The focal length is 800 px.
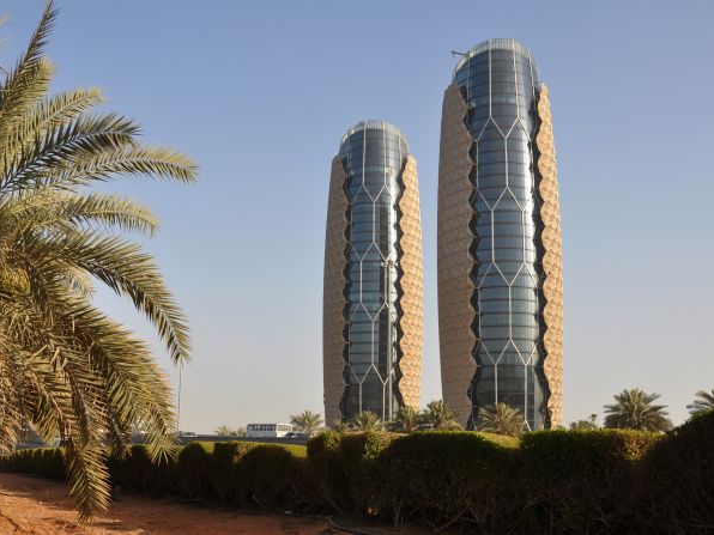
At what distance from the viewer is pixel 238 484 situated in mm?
26518

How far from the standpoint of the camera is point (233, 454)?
27035mm

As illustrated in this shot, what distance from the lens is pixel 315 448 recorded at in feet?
76.8

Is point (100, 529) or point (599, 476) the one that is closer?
point (599, 476)

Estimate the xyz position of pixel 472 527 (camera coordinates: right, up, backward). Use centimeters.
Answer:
(282, -633, -1938)

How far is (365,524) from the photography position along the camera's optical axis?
21.1 metres

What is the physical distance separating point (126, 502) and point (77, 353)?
20.8m

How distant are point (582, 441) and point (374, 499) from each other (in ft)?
22.0

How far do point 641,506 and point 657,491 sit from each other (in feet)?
2.23

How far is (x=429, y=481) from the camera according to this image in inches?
780

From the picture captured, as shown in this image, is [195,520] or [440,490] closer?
[440,490]

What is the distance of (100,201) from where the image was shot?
16.0 m

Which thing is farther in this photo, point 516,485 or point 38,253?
point 516,485

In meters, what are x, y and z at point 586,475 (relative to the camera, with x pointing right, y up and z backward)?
(4.73, -4.30, -16.38)

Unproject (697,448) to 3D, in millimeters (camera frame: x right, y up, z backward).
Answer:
(5967, -3167, -13910)

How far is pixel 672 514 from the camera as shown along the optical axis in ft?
46.5

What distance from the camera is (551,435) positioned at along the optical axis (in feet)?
57.0

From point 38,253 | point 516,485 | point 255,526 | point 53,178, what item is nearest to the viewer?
point 38,253

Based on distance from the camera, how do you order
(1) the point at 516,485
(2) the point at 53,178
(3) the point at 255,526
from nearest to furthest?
(2) the point at 53,178 < (1) the point at 516,485 < (3) the point at 255,526

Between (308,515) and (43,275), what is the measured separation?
14323 millimetres

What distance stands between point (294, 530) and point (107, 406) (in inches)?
327

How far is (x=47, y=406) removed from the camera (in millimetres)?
13274

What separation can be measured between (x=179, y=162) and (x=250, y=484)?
45.2ft
